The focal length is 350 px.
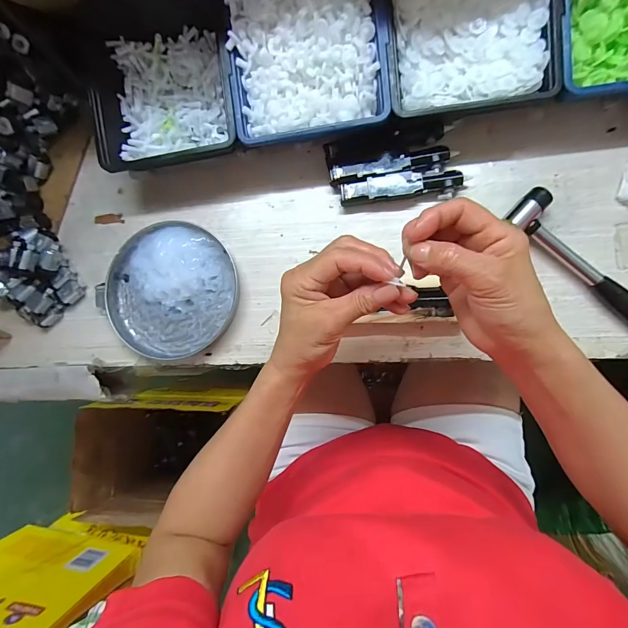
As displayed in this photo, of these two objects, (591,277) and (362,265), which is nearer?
(362,265)

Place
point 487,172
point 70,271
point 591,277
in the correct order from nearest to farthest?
1. point 591,277
2. point 487,172
3. point 70,271

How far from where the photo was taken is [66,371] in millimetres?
390

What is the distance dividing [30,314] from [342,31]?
0.423m

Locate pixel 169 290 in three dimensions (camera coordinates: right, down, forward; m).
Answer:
(-0.153, -0.025, 0.365)

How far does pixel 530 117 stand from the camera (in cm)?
35.1

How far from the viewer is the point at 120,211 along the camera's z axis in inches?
15.87

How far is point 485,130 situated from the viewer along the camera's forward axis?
1.173 ft

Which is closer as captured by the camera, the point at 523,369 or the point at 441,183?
the point at 523,369

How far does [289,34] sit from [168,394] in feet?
2.331

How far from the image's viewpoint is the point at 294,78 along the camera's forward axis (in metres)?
0.329

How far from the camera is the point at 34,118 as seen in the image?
393 millimetres

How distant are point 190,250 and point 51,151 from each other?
221 mm

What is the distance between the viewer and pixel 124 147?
0.362m

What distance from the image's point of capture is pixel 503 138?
14.10 inches

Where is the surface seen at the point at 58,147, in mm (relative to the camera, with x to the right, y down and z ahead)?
(-302, -198, 410)

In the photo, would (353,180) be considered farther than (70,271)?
No

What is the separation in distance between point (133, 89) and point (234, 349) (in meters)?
0.297

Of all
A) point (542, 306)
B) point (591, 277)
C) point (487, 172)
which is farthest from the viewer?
point (487, 172)

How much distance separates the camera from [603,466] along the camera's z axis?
0.784 ft

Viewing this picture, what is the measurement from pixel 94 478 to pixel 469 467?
29.02 inches

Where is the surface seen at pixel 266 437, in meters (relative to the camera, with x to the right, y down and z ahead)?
(-0.039, 0.101, 0.283)

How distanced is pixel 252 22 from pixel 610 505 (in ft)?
1.635
